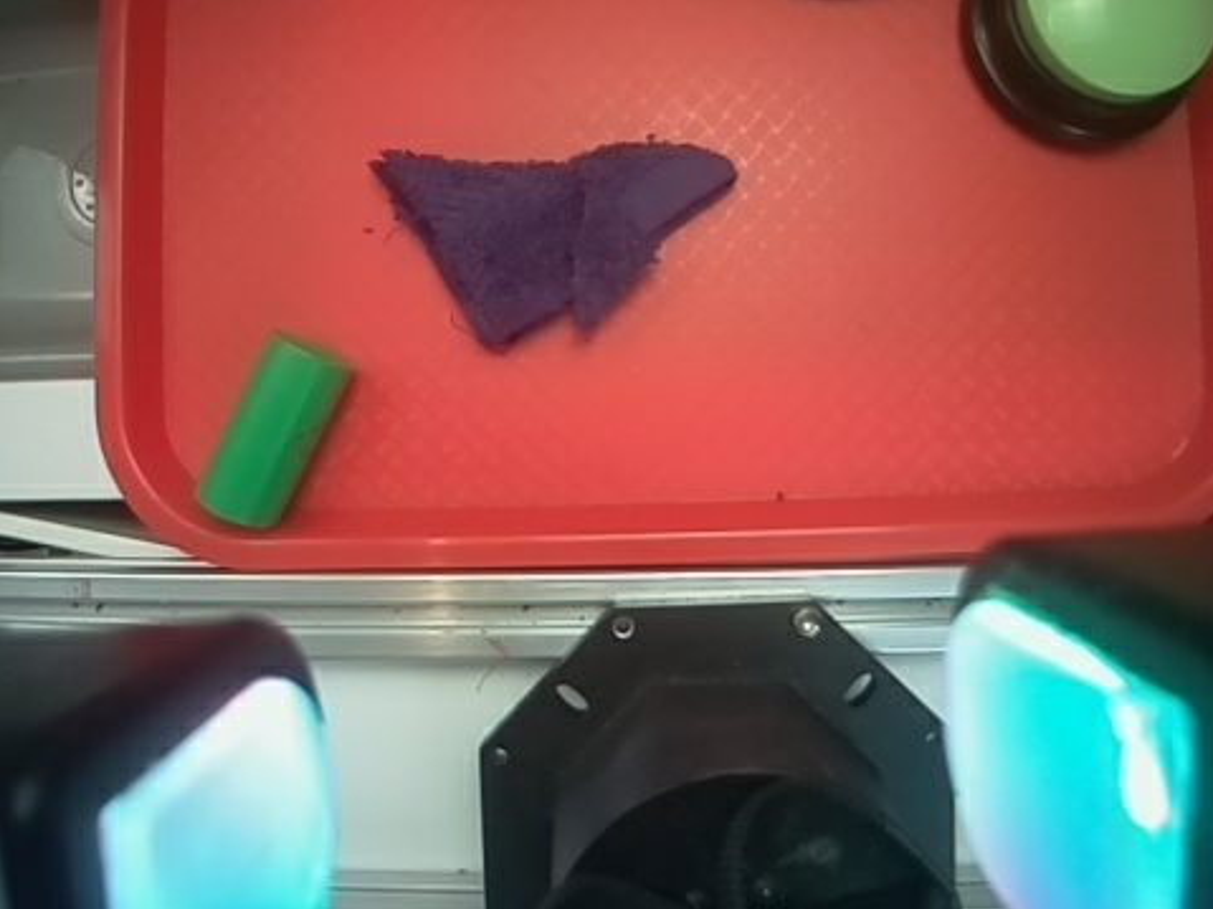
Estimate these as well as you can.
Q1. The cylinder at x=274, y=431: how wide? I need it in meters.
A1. It measures about 0.028 meters.

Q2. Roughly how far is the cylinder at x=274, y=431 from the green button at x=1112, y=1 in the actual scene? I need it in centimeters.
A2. Around 30.9 centimeters, point to point.

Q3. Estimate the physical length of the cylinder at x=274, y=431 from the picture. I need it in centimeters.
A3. Around 6.3 centimeters, longest side.

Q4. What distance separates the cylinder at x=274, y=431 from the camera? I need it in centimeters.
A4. Around 26.8 centimeters.

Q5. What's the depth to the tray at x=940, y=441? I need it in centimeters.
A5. The tray at x=940, y=441 sits about 29.2 centimeters away.

